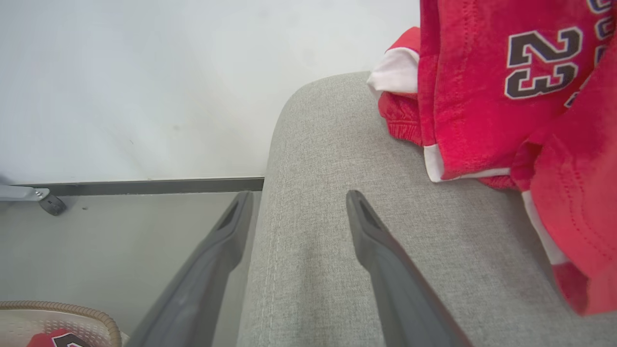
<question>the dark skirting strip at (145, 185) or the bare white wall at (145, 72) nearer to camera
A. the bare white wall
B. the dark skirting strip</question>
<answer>A</answer>
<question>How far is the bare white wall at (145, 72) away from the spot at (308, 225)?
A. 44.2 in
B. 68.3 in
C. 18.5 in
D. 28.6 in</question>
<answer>C</answer>
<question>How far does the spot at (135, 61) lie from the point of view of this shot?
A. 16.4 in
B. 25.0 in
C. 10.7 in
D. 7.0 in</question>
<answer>A</answer>
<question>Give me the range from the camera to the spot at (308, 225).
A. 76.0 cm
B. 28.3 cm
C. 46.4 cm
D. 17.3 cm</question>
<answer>D</answer>
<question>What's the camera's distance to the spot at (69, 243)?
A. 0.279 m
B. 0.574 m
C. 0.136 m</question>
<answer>B</answer>
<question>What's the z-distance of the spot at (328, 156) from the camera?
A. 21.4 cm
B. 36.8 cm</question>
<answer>A</answer>
